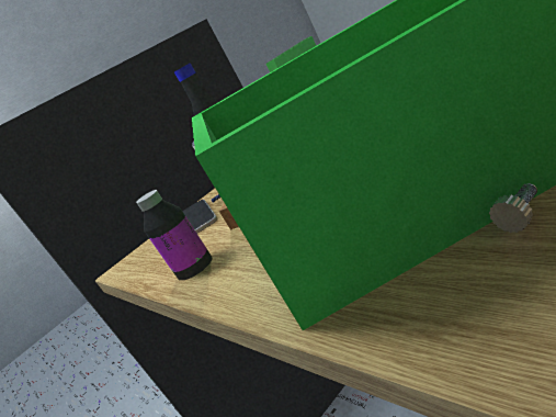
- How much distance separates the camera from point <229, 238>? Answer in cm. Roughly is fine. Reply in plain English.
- The distance from the camera to point <229, 238> is 66 cm.
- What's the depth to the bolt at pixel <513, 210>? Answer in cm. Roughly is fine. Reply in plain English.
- The distance between the lens and the bolt at pixel <513, 210> is 35 cm.
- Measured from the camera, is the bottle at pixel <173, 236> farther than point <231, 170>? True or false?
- True
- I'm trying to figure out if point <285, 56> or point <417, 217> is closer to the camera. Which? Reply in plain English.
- Comparing how far point <285, 56> and point <417, 217> are from the camera, the nearer is point <417, 217>.
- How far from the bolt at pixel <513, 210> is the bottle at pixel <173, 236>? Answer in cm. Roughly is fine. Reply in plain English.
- Going straight from the bottle at pixel <173, 236> to the bolt at pixel <513, 210> covers 39 cm.
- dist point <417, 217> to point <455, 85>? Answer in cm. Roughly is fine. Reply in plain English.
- The vector from point <417, 217> to point <455, 85> has a length of 10 cm.
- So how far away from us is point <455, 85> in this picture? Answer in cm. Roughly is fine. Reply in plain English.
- Point <455, 85> appears at a camera distance of 35 cm.
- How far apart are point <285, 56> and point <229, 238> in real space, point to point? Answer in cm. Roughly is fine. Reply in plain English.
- A straight line from point <285, 56> to point <229, 238> would be 194 cm long.
